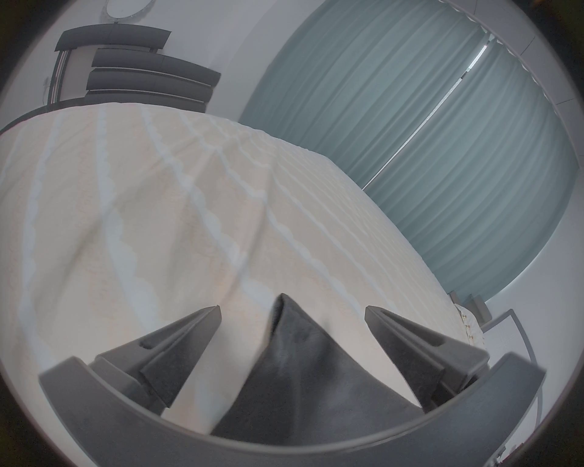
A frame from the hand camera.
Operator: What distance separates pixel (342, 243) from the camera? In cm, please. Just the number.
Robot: 24.3
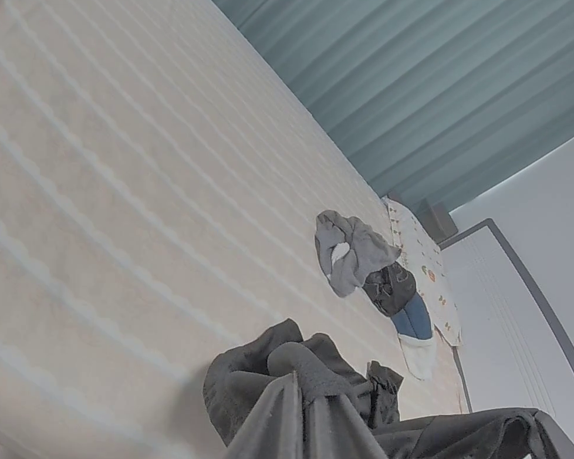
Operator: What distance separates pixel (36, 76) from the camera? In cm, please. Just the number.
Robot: 31.0
